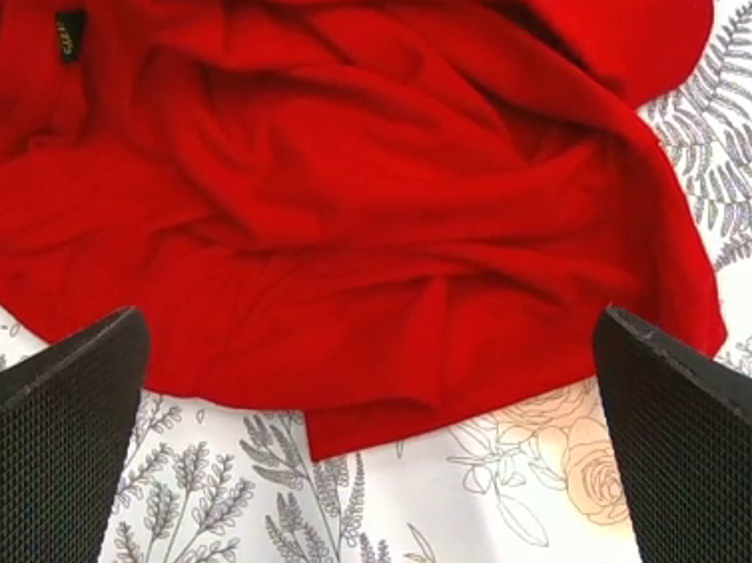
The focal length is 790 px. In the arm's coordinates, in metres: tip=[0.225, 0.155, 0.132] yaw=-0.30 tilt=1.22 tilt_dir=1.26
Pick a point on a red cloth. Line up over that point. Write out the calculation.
Red cloth: pixel (342, 138)
Where the gripper would land: (369, 396)
Offset right in the picture: about -0.010 m
Offset up in the picture: about 0.082 m
Picture right, in the arm's axes = (cos(yaw), sin(yaw)) = (cos(-0.30), sin(-0.30)) = (0.955, -0.296)
Picture up, in the arm's axes = (-sin(yaw), cos(yaw)) = (0.296, 0.955)
Move = offset right * picture right + offset up * picture up = -0.010 * (0.955, -0.296) + 0.082 * (0.296, 0.955) = (0.015, 0.081) m
Goal = tip + move = (0.225, 0.155) + (0.015, 0.081) = (0.240, 0.236) m
Length of the move = sqrt(0.015^2 + 0.081^2) = 0.082 m
Lined up before moving (within 0.02 m)? 0.082 >= 0.02, so no
